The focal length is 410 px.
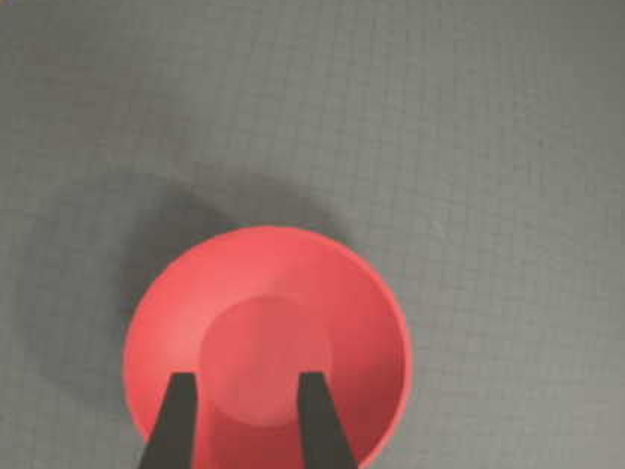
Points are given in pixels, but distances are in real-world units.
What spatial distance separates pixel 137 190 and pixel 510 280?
0.229m

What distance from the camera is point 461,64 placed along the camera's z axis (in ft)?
0.834

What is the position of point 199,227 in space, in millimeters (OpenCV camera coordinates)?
(-59, -4, 207)

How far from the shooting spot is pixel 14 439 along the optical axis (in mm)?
168

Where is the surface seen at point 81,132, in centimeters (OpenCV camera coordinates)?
(-13.2, -6.0, 20.2)

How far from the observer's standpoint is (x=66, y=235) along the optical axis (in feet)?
0.632

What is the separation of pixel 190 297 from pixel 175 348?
0.088 feet

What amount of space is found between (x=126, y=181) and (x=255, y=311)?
0.100m

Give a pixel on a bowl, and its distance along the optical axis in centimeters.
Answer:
[257, 350], 19.9 centimeters

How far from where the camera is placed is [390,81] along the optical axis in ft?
0.791

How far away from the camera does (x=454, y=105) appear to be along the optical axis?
0.247m

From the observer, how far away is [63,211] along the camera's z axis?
0.194m

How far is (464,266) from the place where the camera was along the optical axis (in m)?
0.231

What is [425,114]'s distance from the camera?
0.793 feet

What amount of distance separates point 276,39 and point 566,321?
268 mm
